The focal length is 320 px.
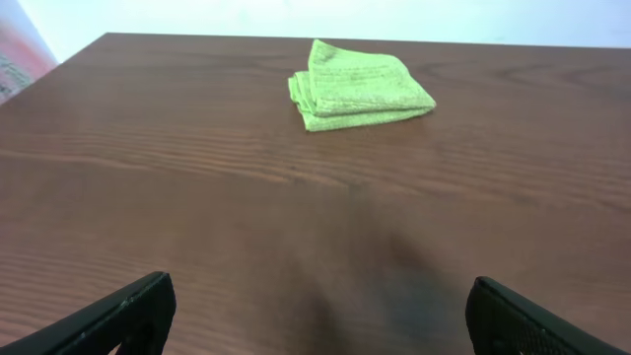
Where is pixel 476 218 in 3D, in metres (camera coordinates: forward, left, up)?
(0.294, -0.146, -0.037)

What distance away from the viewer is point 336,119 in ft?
1.24

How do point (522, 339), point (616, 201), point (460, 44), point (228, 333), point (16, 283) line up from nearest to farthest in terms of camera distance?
point (522, 339)
point (228, 333)
point (16, 283)
point (616, 201)
point (460, 44)

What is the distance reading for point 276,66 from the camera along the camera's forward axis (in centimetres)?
50.5

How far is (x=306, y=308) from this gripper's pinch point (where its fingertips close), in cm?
16.2

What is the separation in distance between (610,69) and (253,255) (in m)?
0.57

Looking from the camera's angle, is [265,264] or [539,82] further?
[539,82]

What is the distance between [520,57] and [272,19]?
0.42m

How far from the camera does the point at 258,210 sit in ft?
1.01

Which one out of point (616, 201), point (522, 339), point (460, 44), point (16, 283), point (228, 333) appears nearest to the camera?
point (522, 339)

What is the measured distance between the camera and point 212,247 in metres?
0.28

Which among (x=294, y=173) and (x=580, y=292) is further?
(x=294, y=173)

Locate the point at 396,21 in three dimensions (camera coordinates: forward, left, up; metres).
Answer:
(0.547, -0.135, 0.269)

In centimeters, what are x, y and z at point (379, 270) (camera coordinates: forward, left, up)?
(26.3, -5.0, -7.6)

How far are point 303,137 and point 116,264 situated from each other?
0.742ft

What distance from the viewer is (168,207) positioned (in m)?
0.32

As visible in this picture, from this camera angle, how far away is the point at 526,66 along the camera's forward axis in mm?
479

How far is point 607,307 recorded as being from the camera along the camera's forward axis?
236mm

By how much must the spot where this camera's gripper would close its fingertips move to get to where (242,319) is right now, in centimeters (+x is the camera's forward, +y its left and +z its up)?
(14.4, 5.6, -7.3)

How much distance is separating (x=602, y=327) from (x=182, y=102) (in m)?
0.50

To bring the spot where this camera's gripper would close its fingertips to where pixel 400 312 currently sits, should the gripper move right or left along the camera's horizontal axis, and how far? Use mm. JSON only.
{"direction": "right", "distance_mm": 63}

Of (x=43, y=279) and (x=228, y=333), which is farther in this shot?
(x=43, y=279)

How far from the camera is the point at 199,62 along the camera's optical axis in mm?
525

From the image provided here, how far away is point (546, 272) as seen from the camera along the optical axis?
25.6 cm

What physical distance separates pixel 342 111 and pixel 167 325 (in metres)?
0.31

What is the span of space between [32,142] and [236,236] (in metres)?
0.32

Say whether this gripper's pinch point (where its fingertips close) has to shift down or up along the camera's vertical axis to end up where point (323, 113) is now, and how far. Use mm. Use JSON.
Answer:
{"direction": "up", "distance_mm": 107}
